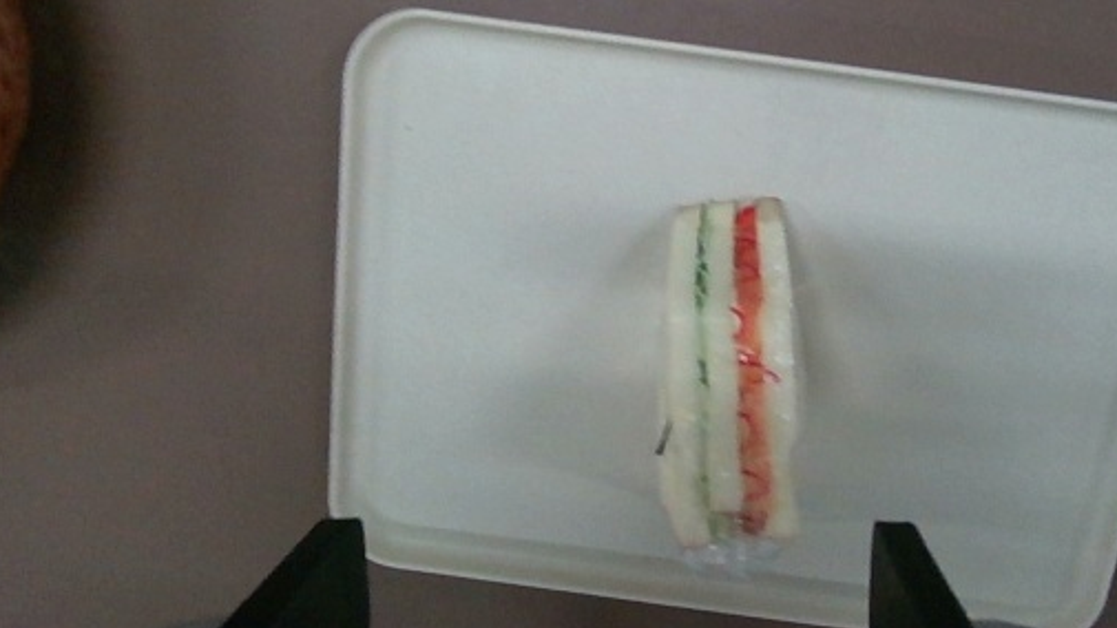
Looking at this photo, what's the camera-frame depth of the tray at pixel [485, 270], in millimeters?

around 395 millimeters

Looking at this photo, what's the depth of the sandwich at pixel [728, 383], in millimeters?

around 329 millimeters

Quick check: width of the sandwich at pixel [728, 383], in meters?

around 0.054 meters

